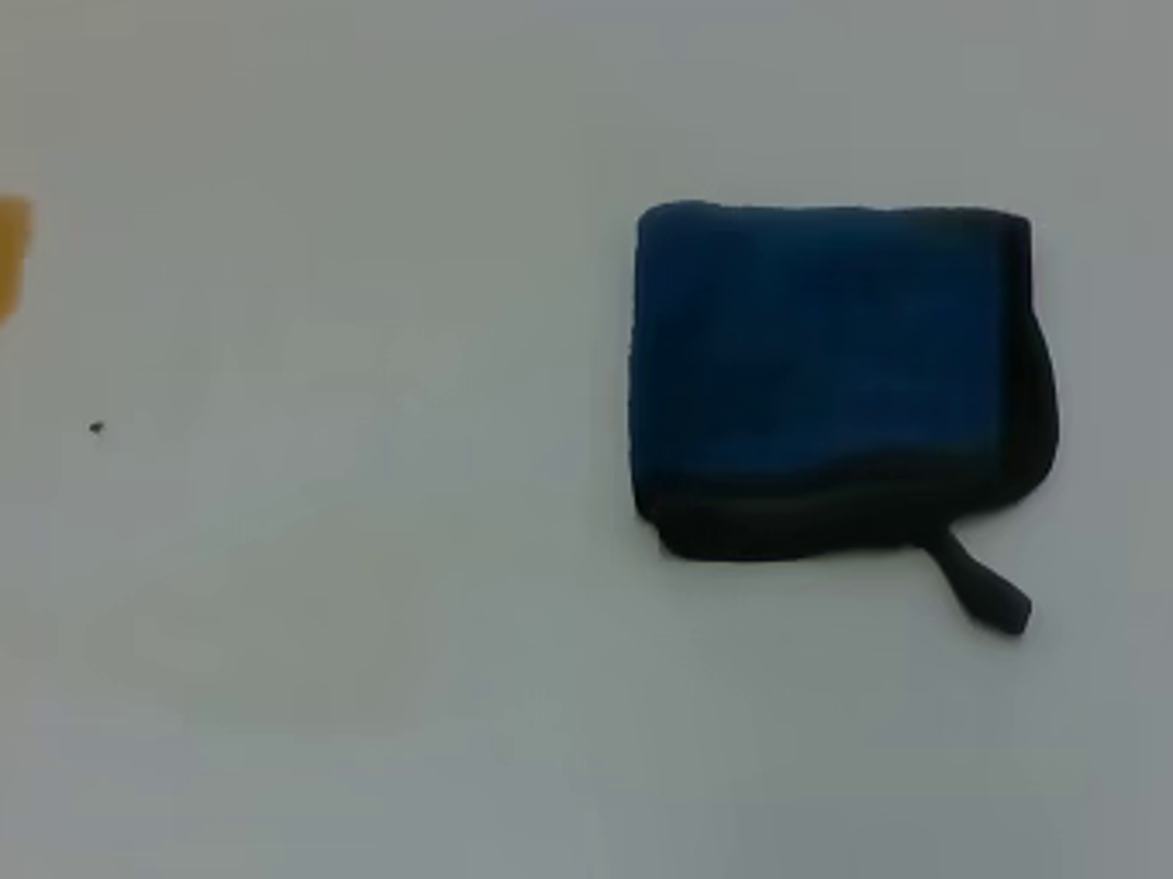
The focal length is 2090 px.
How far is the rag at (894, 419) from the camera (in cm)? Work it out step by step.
Real size ≈ 11.8 cm
Opposite edges: (628, 413), (1055, 423)
Size in the image = √((1055 - 628)² + (423 - 413)²) = 427 px
Distance = focal length · real size / size in the image = 2090 · 11.8 / 427 = 57.8 cm
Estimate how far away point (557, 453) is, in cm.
58.7
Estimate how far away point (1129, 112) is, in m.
0.648
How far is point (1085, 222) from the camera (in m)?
0.625
